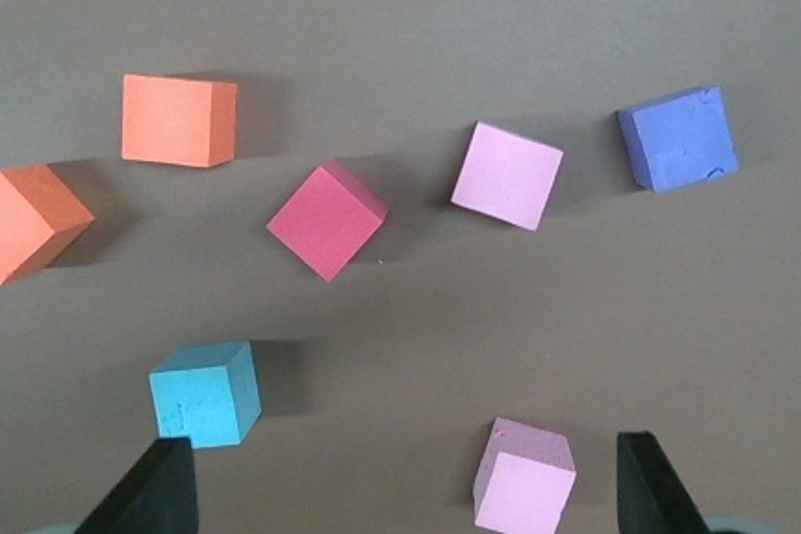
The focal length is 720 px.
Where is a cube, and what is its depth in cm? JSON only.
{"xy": [25, 216], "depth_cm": 50.8}
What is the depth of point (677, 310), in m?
0.564
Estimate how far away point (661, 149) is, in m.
0.490
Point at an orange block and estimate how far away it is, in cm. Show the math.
Position in the image: (177, 121)
Opposite edges: (124, 118), (235, 125)
Span in the image = √((235 - 124)² + (125 - 118)²) = 111 px
Physical span ≈ 7.6 cm
Distance = focal length × physical span / span in the image = 720 × 7.6 / 111 = 49.3 cm
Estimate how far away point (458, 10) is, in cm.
54.1
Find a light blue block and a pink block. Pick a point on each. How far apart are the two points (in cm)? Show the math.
Light blue block: pixel (679, 132), depth ≈ 48.8 cm
Pink block: pixel (527, 470), depth ≈ 51.9 cm
Difference across the image ≈ 26.3 cm
Depth difference = 51.9 - 48.8 = 3.1 cm
Straight-line distance = √(difference across the image² + depth difference²) = √(26.3² + 3.1²) = 26.5 cm
